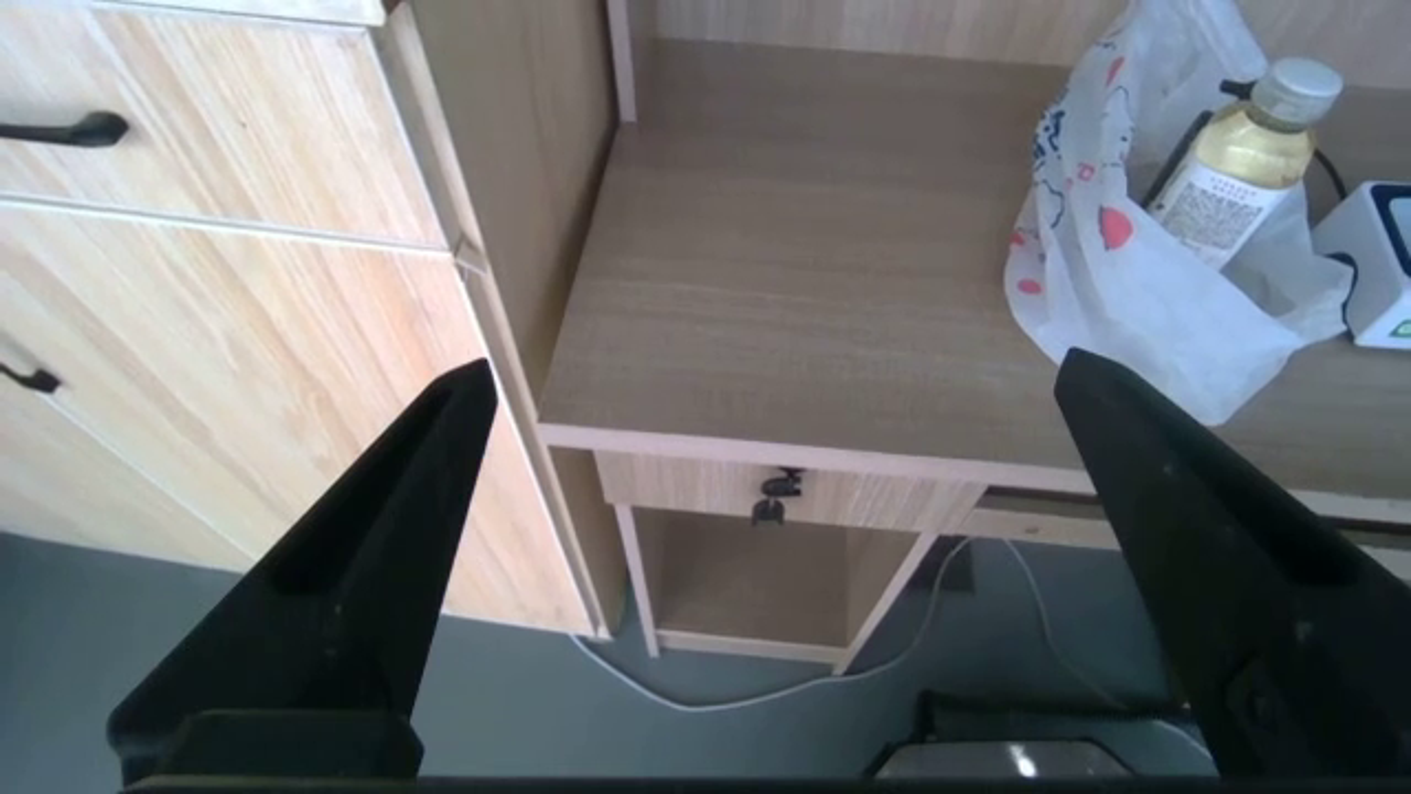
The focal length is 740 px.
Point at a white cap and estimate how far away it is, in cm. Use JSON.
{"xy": [1295, 91], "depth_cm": 39.7}
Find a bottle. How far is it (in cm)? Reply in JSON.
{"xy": [1246, 157], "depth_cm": 42.5}
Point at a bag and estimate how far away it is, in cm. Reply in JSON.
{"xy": [1114, 294], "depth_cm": 45.5}
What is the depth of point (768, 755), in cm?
100.0
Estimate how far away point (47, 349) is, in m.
0.572
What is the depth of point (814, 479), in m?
0.519
